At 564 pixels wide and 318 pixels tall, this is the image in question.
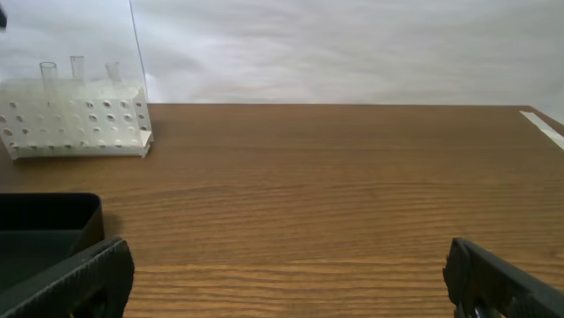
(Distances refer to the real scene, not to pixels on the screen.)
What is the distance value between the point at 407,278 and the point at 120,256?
0.892 ft

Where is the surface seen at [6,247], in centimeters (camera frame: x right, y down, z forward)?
(-26.2, 8.4, 31.3)

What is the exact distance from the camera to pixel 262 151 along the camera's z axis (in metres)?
0.482

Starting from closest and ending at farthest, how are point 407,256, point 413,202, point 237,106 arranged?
1. point 407,256
2. point 413,202
3. point 237,106

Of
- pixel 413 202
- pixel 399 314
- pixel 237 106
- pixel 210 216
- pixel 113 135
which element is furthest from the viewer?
pixel 237 106

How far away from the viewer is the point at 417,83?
2.043 feet

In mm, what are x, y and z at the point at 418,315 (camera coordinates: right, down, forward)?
(113, 129, 265)

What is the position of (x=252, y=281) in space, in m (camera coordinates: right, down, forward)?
(-0.026, 0.109, 0.291)

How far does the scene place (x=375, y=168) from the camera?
0.449 meters

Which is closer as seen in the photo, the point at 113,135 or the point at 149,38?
the point at 113,135

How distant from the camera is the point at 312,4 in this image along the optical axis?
537 millimetres

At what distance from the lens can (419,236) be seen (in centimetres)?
34.2

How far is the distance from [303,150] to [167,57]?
29.9 cm

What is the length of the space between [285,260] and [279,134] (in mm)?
255

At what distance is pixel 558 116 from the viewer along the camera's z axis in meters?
0.643

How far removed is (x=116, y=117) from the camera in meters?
0.426

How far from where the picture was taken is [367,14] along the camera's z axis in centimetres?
55.0

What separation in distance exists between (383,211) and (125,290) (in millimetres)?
324

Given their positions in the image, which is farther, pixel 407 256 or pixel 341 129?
pixel 341 129

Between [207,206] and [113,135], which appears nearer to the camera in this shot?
[207,206]

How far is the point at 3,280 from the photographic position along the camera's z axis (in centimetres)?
28.3

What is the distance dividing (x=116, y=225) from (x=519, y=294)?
1.176 feet

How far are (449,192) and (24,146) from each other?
0.562m
